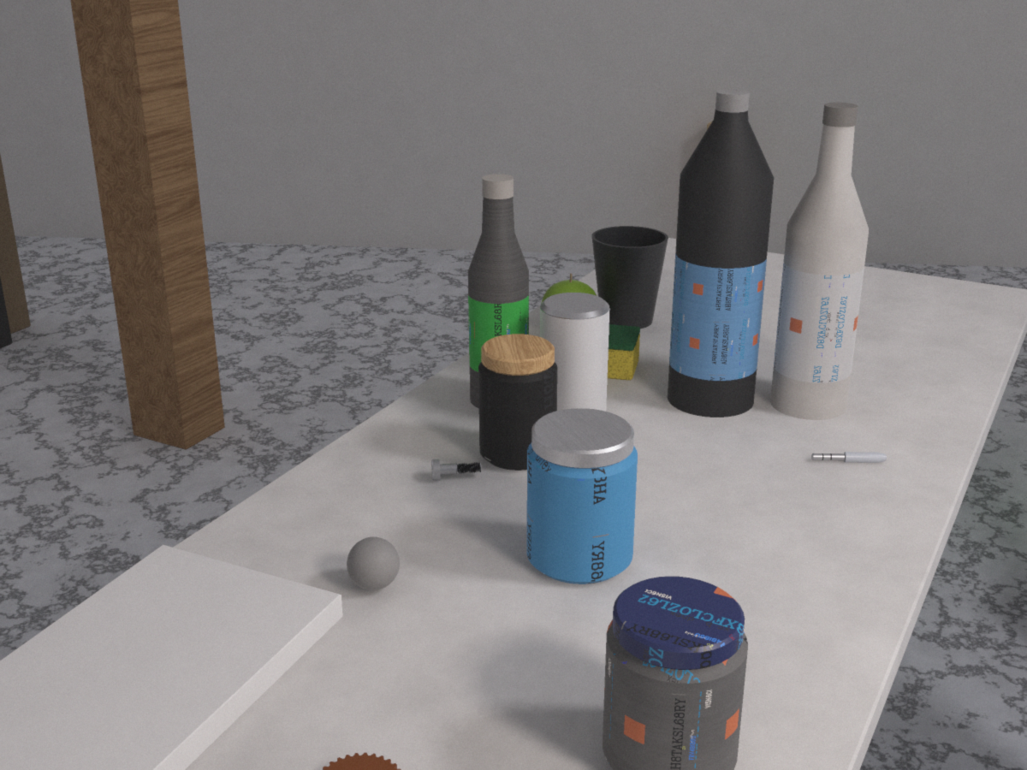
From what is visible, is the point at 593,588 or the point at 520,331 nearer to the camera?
the point at 593,588

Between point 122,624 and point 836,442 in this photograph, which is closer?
point 122,624

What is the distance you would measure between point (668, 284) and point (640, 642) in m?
0.937

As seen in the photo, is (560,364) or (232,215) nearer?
(560,364)

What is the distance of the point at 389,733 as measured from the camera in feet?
2.435

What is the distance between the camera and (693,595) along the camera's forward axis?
69.6 cm

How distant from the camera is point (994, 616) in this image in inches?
87.93

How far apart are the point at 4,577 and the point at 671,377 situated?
1706 millimetres

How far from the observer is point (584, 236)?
4311 millimetres

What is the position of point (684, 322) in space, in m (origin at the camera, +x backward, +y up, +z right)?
(-1.147, 0.061, 0.167)

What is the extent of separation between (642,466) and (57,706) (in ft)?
1.772

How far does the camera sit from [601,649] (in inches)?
32.35

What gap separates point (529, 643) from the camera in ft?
2.717

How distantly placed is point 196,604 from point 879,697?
47.4 cm

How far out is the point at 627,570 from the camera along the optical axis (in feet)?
3.001

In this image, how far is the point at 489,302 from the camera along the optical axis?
1.136m

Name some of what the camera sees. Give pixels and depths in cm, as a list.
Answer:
- cup [629,271]: 135.2 cm
- plug [851,457]: 107.4 cm

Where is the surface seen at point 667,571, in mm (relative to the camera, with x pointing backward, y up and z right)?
(-912, -145, 119)
